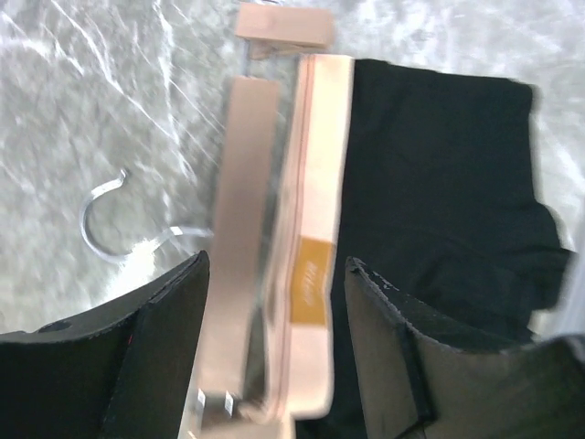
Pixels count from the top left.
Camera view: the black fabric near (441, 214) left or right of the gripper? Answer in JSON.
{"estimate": "right"}
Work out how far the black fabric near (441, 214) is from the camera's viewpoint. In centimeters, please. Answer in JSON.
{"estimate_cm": 26.1}
